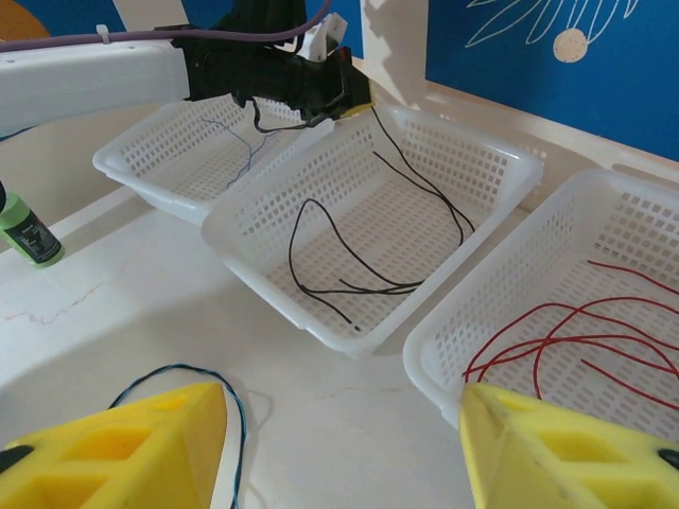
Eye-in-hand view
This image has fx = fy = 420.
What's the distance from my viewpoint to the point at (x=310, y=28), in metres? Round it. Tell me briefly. The camera sees the point at (x=310, y=28) at a depth of 0.47 m.
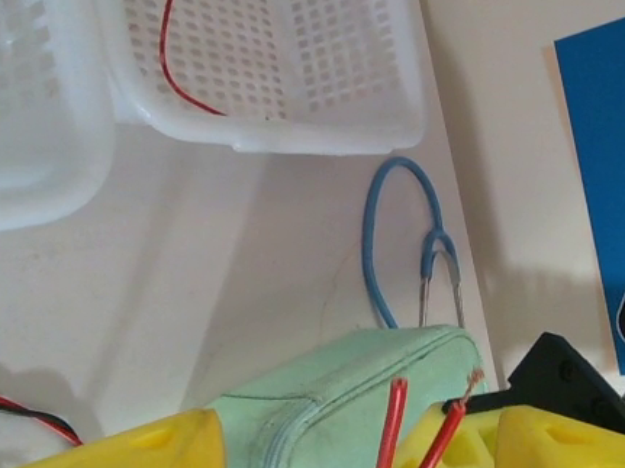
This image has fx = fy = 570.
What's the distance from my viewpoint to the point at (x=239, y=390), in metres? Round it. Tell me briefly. The camera sees the point at (x=239, y=390) at a depth of 0.38 m.
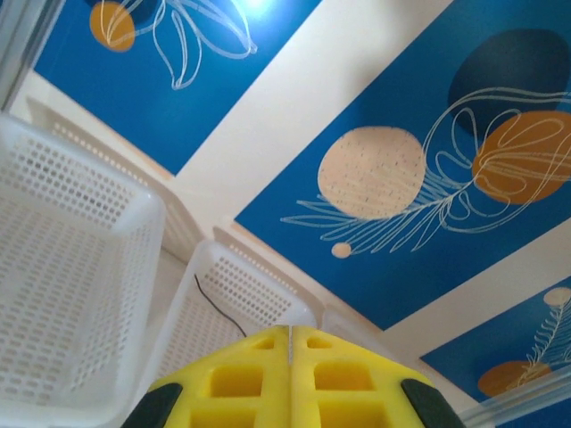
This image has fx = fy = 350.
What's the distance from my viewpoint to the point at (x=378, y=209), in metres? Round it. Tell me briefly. The camera sees the point at (x=378, y=209) at a depth of 0.60 m.
